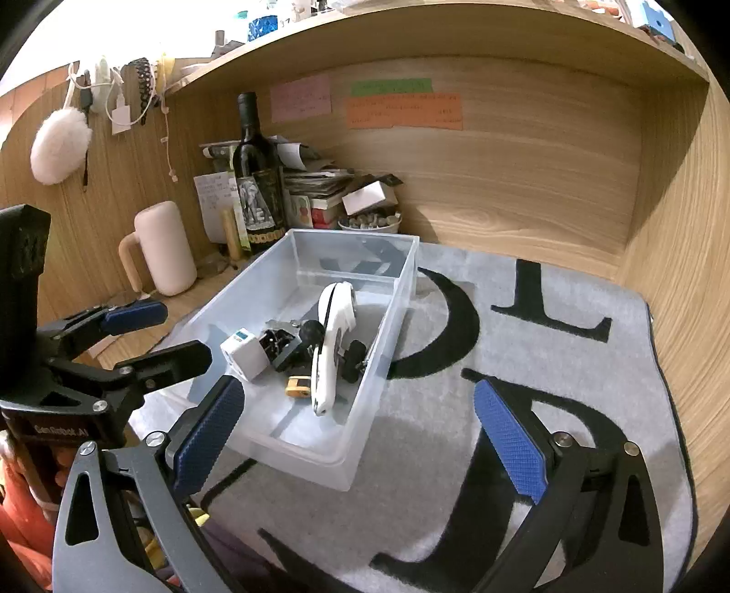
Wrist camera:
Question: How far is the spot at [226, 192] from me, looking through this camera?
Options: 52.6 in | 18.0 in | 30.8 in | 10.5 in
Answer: 18.0 in

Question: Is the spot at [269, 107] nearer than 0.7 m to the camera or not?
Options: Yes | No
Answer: Yes

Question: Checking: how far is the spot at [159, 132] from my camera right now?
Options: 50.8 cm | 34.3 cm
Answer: 34.3 cm

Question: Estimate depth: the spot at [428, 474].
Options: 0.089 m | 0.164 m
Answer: 0.164 m

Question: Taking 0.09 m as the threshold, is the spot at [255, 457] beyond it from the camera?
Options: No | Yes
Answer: Yes

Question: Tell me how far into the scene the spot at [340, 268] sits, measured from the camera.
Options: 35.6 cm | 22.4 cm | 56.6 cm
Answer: 35.6 cm

